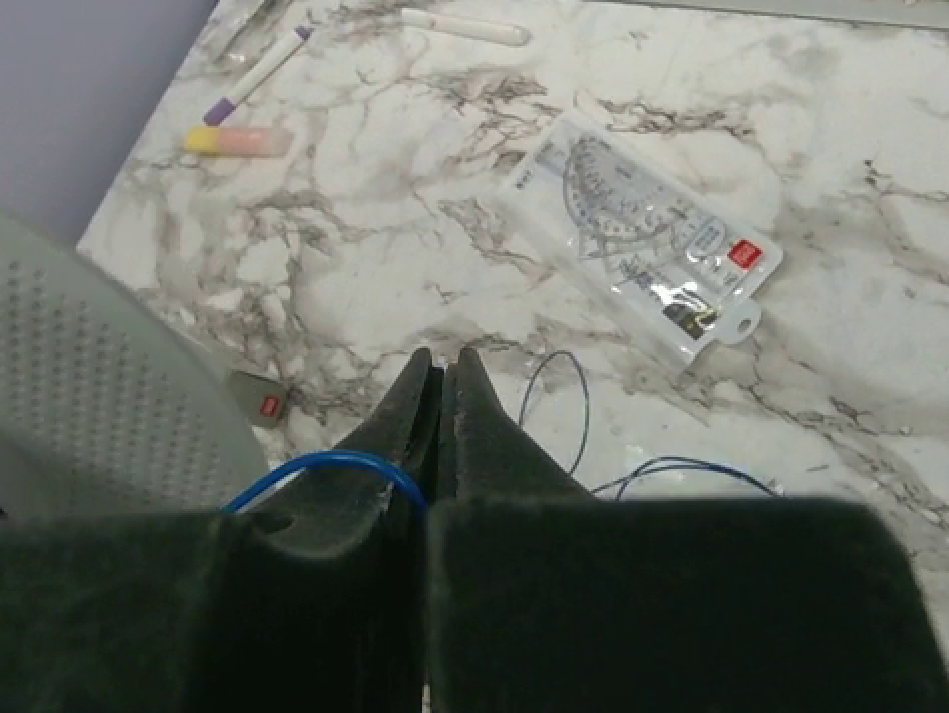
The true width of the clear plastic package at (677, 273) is 7.8 cm.
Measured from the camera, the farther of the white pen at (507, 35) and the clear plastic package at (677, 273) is the white pen.
